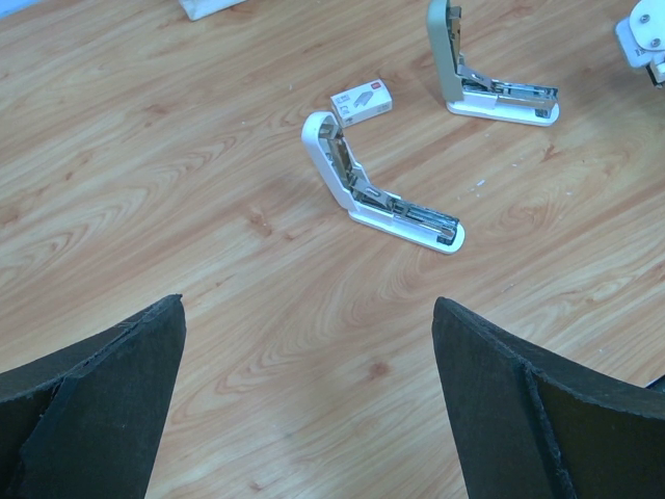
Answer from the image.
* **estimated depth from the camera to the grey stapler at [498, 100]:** 43.5 centimetres
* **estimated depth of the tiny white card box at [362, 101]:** 44.6 centimetres
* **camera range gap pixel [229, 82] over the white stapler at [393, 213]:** 9.1 centimetres
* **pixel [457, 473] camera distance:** 33.8 centimetres
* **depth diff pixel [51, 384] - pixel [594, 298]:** -31.1 centimetres
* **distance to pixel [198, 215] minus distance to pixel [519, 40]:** -6.4 centimetres
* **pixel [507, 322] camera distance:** 37.9 centimetres
